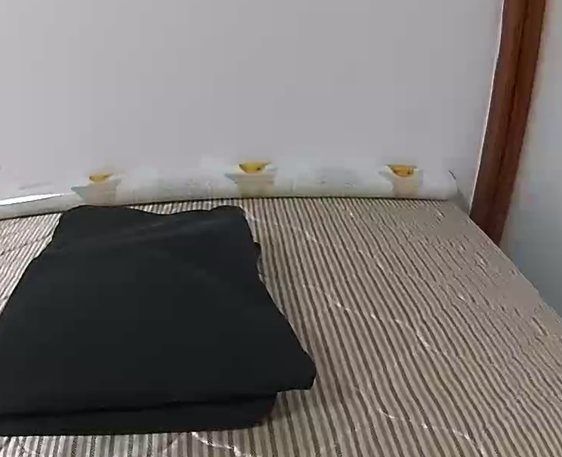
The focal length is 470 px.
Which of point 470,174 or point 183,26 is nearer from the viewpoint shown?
point 183,26

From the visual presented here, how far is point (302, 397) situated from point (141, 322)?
0.150 metres

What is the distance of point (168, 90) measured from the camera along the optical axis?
0.701m

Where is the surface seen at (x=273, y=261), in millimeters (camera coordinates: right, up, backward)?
(-9, -41, -582)

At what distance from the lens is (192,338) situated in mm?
354

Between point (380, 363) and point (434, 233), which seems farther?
point (434, 233)

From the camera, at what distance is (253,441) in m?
0.332

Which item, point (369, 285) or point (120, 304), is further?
point (369, 285)

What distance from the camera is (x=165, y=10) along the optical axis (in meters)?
0.647

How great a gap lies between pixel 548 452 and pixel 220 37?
685 mm

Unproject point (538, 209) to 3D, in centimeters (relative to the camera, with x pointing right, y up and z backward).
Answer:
(43.4, 5.0, -70.8)

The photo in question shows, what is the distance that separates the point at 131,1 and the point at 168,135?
233 mm

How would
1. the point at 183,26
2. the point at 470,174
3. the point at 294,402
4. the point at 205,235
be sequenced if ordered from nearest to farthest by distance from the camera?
the point at 294,402 < the point at 205,235 < the point at 183,26 < the point at 470,174

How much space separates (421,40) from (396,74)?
7.5 cm

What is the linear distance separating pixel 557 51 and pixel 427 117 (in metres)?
0.261

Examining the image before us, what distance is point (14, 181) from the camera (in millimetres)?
714

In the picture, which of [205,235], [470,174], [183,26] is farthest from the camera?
[470,174]

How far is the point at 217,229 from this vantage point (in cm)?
48.6

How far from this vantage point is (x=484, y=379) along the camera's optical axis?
0.394 m

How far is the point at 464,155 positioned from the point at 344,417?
23.95 inches

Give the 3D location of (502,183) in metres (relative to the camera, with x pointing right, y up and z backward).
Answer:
(0.401, 0.098, -0.787)

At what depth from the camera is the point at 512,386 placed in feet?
1.263

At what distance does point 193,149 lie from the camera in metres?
0.745
